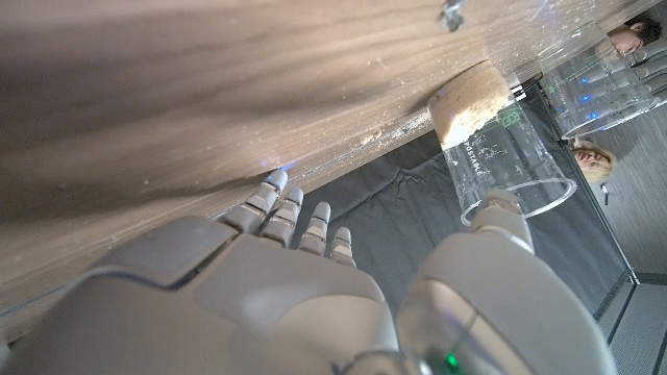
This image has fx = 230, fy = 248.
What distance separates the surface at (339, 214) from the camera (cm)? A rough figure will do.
59cm.
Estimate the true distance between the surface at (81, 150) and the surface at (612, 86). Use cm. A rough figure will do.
53cm.
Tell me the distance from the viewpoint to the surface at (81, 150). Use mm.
61mm.
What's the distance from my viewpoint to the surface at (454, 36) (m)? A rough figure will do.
0.12m.
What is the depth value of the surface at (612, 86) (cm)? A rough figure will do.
32cm.
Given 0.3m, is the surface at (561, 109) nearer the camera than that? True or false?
False.
